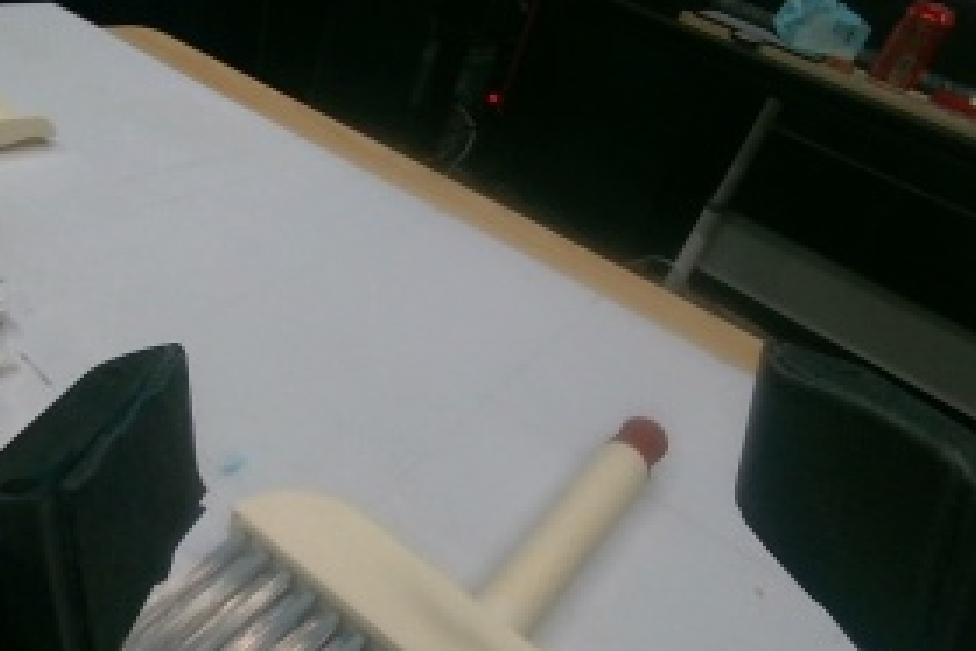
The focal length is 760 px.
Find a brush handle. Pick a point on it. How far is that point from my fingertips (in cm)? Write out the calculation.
Where the fingertips would meet: at (468, 411), depth: about 11.2 cm
Brush handle: at (536, 572), depth: about 25.5 cm
Ahead = object depth - fingertip depth = 25.5 - 11.2 = 14.3 cm
Right of the fingertips: about 3.4 cm
Down from the fingertips: about 6.2 cm
Total distance = sqrt(ahead^2 + right^2 + down^2) = sqrt(14.3^2 + 3.4^2 + 6.2^2) = 16.0 cm
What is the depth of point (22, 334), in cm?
30.0
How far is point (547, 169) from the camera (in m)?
1.904
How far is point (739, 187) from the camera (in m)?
1.574
